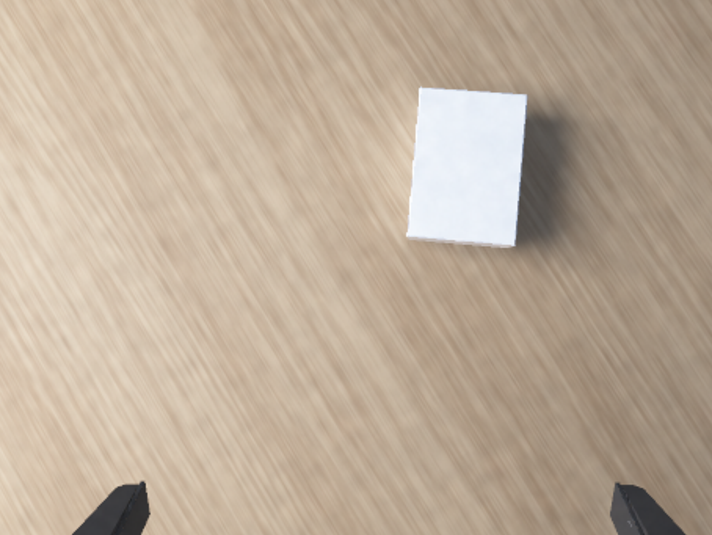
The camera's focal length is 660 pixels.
How far do you reckon the block at (468, 167) is from the spot at (132, 121)?
a) 4 in b) 10 in
a)
How far do you reckon the spot at (366, 469) is from the spot at (90, 160)?
a) 1 in b) 5 in c) 3 in
b)
How far do you reckon the spot at (557, 440) is from the spot at (612, 185)?
a) 23 in b) 6 in c) 3 in d) 12 in
c)
How far do you reckon the spot at (383, 165) is from the spot at (682, 421)?
a) 5 in b) 9 in
a)
Need depth of the block at (468, 167) from the camera.
a) 3 in b) 5 in c) 7 in
c)
